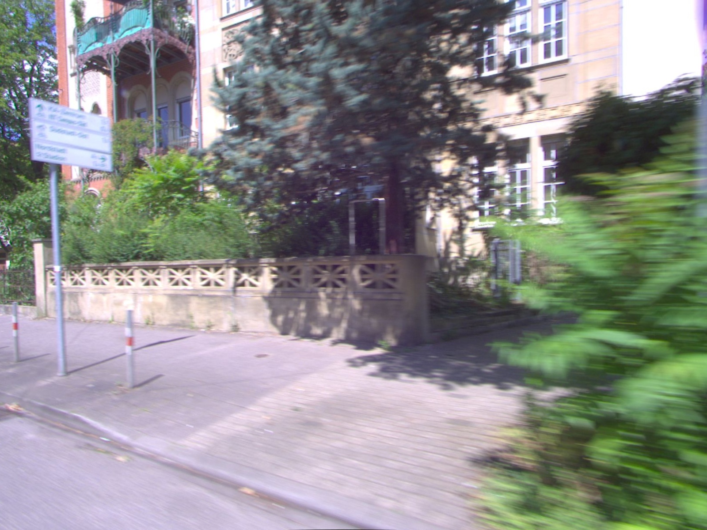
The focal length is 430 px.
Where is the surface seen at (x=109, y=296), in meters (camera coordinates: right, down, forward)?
(-5.86, 0.73, 10.24)

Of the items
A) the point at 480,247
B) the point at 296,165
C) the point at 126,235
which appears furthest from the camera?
the point at 480,247

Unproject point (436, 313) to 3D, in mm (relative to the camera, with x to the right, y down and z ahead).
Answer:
(1414, 804, 7473)

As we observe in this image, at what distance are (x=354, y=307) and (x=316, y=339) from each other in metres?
0.84

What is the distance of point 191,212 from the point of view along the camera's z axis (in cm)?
1079

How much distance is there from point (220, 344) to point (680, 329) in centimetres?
658

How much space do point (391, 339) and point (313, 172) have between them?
9.24 ft

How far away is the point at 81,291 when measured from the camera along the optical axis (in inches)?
423

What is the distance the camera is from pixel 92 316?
417 inches

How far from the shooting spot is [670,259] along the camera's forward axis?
260 centimetres

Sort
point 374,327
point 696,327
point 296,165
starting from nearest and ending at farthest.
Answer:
point 696,327 < point 296,165 < point 374,327

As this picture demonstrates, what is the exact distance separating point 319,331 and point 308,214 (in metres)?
3.50

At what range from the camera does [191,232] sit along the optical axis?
33.6 ft

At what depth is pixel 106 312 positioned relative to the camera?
10306mm

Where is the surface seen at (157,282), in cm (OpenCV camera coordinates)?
(-436, 36, 952)

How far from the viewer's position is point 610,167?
5167 mm

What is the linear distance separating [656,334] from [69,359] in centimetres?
727

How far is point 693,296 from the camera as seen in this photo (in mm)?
2201

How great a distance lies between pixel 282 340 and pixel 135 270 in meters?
4.62

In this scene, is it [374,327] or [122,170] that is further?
[122,170]

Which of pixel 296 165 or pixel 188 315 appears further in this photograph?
pixel 188 315

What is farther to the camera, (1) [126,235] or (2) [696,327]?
(1) [126,235]

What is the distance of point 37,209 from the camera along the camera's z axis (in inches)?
459
